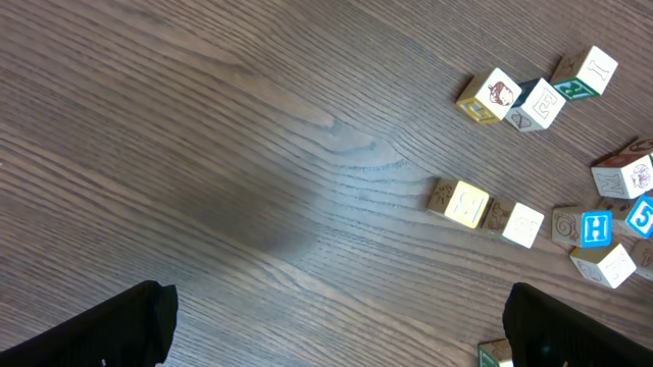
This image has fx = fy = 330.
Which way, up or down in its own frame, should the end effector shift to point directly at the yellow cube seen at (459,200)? To aim directly at the yellow cube seen at (459,200), the end effector must shift, in its own frame, down.
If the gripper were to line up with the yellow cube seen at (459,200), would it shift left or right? To bring the tool in line with the yellow cube seen at (459,200), nudge it right.
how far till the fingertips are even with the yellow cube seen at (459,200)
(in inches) The axial distance from the jaws to the yellow cube seen at (459,200) is 6.2 inches.
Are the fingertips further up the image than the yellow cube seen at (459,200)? No.
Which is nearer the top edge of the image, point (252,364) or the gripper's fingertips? The gripper's fingertips are nearer the top of the image than point (252,364).
